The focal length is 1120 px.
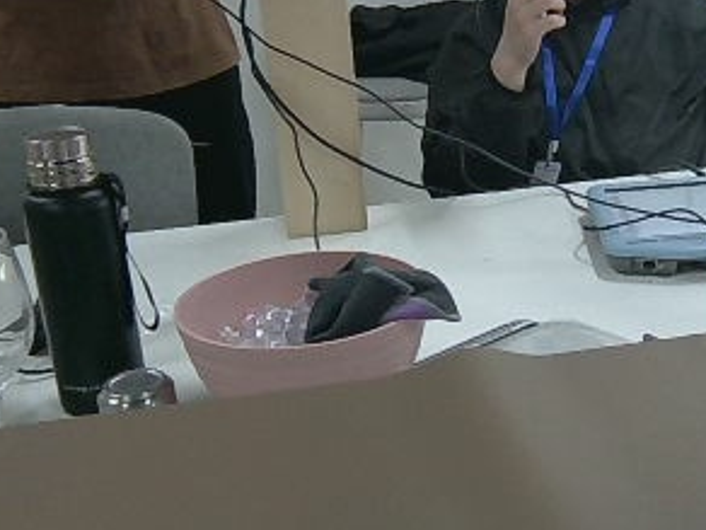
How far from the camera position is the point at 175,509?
0.592 m

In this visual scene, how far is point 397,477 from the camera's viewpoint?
0.599 m

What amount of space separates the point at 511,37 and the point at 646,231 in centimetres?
40.7

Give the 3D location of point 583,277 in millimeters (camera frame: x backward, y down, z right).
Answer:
(-1118, 12, 233)

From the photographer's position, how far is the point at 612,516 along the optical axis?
1.785ft

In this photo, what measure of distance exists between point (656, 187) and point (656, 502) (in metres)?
0.778

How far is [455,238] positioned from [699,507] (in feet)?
2.422

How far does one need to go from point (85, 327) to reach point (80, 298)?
0.081ft

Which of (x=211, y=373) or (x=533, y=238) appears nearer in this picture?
(x=211, y=373)

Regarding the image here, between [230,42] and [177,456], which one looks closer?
[177,456]

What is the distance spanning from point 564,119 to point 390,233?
49.0 cm

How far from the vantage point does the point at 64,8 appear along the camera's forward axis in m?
1.558

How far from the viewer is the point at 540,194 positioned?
4.552ft

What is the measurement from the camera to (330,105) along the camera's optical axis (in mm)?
1261

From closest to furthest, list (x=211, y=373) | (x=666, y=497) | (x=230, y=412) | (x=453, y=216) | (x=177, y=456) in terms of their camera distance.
(x=666, y=497) < (x=177, y=456) < (x=230, y=412) < (x=211, y=373) < (x=453, y=216)

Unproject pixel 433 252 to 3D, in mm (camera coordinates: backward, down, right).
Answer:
(-1228, -13, 89)

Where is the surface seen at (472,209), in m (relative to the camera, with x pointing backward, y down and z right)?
(-1.350, -0.067, 0.144)

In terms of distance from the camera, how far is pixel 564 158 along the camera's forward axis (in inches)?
66.17

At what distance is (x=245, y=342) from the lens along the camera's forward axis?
870 mm

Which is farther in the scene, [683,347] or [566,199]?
[566,199]

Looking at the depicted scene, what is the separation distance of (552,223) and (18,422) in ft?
2.063

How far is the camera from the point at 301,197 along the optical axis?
1288 millimetres

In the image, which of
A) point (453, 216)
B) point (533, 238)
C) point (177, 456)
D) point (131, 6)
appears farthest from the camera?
point (131, 6)
